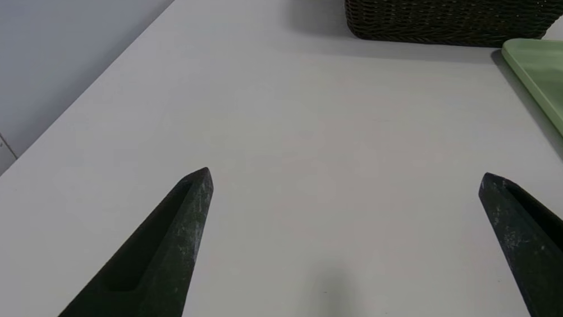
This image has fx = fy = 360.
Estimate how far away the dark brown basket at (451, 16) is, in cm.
40.8
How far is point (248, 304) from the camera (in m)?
0.189
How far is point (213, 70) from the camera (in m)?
0.370
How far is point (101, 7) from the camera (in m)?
0.371
